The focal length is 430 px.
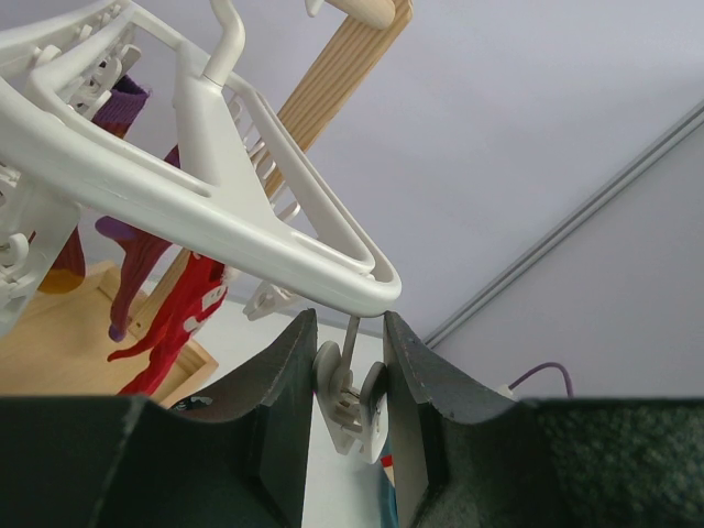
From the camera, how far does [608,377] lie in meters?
0.855

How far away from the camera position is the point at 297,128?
46.0 centimetres

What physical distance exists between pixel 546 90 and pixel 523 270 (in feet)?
1.534

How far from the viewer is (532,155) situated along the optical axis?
2.700 ft

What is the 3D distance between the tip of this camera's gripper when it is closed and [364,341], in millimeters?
906

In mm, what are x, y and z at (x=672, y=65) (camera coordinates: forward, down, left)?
(758, -364, -567)

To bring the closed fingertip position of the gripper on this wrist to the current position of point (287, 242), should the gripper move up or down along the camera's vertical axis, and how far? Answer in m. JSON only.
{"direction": "up", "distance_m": 0.025}

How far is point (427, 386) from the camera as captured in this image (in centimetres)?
8.3

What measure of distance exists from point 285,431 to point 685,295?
0.952 meters

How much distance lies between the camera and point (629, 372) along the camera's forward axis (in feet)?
2.723

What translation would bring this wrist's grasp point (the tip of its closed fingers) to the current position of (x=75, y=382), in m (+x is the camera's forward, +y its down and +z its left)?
(0.391, 0.124, 0.350)

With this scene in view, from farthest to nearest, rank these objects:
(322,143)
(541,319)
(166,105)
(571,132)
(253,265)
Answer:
(541,319) > (571,132) > (322,143) > (166,105) > (253,265)

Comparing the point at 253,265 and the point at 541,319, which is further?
the point at 541,319

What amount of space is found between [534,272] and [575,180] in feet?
0.812

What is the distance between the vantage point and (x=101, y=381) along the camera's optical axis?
56.3 centimetres

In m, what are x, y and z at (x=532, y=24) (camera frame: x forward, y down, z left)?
(0.634, -0.365, -0.266)

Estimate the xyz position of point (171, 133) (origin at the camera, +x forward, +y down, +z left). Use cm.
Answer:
(61.3, -19.6, 26.1)

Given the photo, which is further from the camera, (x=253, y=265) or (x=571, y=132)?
(x=571, y=132)

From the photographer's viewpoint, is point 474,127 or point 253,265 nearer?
point 253,265

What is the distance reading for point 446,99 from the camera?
27.03 inches

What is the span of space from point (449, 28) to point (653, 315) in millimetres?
655

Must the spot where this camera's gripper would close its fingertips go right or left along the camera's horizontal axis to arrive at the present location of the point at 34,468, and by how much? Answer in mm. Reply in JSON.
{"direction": "left", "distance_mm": 22}

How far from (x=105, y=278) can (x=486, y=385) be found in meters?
0.864

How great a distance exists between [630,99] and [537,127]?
18.7cm

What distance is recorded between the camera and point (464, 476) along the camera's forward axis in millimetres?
52

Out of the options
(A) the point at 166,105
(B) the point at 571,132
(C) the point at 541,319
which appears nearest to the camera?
(A) the point at 166,105

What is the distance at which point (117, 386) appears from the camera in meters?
0.570
